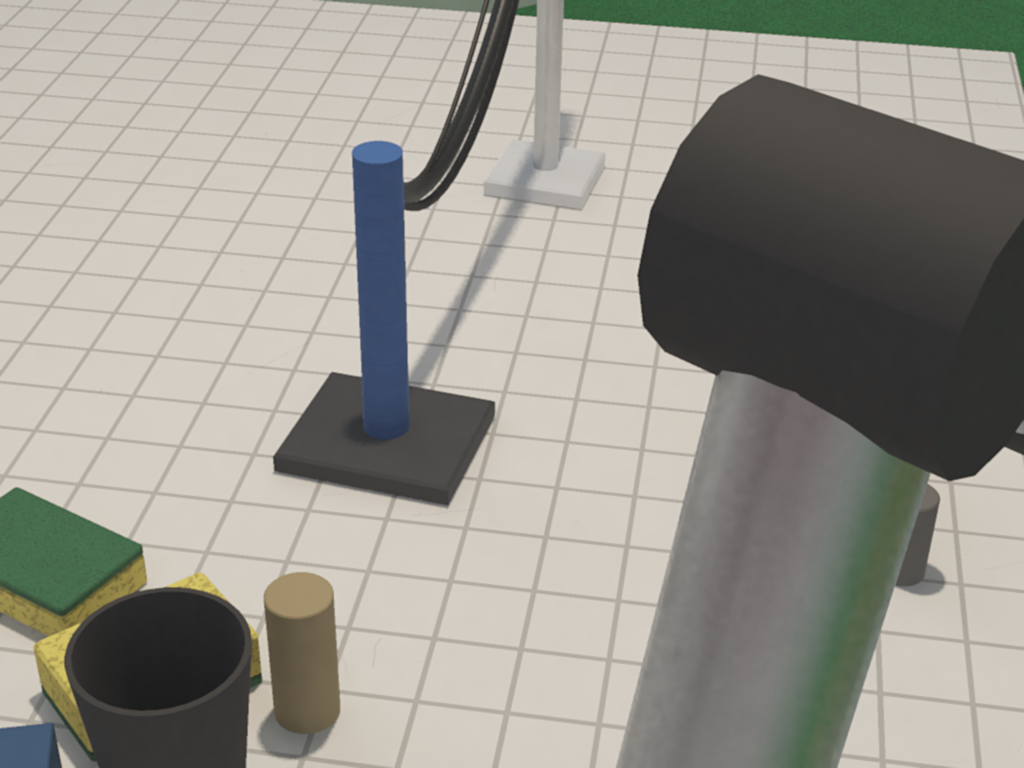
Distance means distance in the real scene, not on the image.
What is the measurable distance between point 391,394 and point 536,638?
0.189 meters

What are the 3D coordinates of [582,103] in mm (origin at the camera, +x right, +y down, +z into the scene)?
(63, -249, 1465)

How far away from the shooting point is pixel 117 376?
3.613 feet

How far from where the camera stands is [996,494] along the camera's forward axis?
39.79 inches

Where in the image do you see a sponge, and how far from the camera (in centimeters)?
(60,563), 90.3 centimeters

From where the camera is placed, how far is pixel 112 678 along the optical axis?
76.1cm

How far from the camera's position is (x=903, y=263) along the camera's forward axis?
39.3 centimetres

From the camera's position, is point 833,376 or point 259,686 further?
point 259,686

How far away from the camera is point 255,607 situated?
917 mm

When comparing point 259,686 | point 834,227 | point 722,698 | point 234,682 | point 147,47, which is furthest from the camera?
point 147,47

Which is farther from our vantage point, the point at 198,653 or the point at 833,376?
the point at 198,653

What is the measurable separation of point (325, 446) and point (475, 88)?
0.855ft

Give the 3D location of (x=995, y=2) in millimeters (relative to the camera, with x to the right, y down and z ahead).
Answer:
(1187, -937, 4057)

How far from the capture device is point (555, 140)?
1311 mm

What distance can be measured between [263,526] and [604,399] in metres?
0.248

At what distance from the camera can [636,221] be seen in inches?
50.72

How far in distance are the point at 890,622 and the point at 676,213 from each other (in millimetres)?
545

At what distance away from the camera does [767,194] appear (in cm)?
41.5
